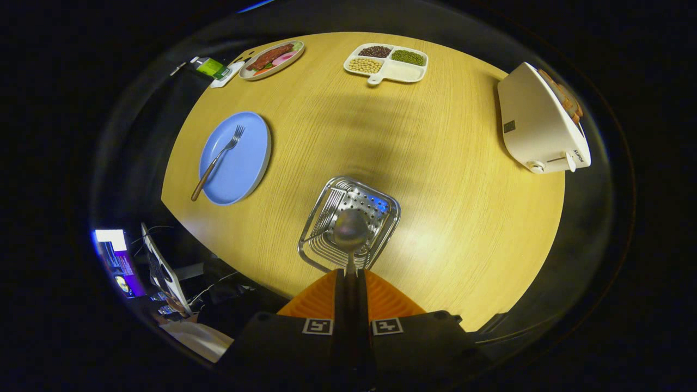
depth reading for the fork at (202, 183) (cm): 27.4
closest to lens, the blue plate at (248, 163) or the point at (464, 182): point at (464, 182)
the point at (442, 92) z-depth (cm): 23.4
